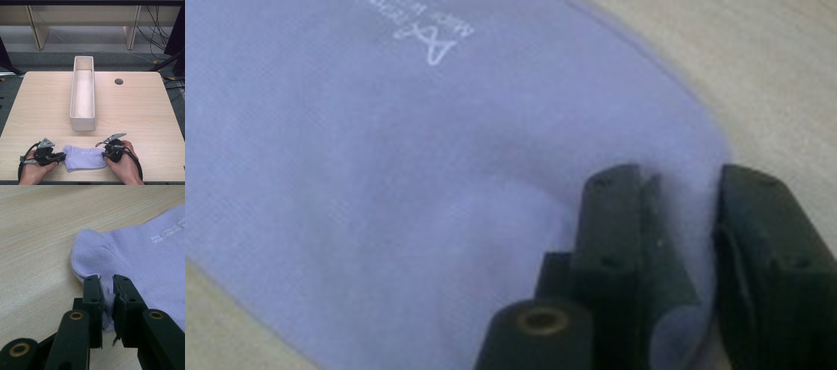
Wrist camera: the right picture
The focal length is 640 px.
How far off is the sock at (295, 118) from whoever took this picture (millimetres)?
124 millimeters
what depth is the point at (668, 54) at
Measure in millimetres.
121 millimeters
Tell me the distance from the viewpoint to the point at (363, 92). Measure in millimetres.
118 millimeters
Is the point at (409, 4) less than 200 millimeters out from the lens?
yep
